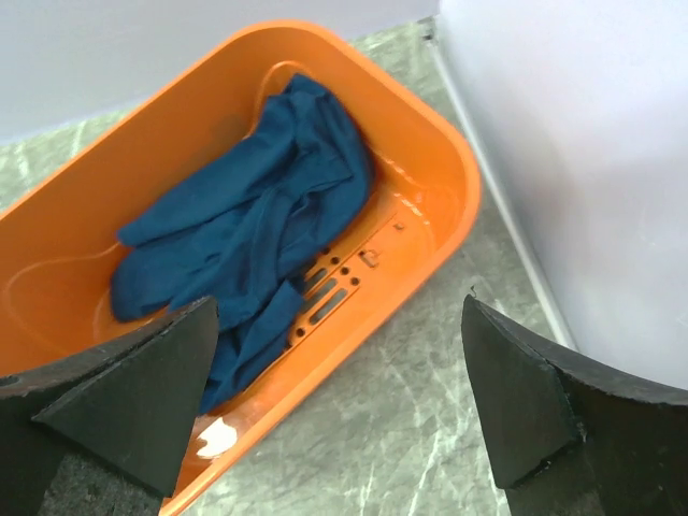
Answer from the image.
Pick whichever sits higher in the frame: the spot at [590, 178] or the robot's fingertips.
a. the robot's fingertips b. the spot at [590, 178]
b
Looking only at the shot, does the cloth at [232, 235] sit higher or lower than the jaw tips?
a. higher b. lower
a
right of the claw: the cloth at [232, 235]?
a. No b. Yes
a
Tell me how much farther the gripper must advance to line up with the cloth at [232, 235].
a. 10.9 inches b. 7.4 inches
b
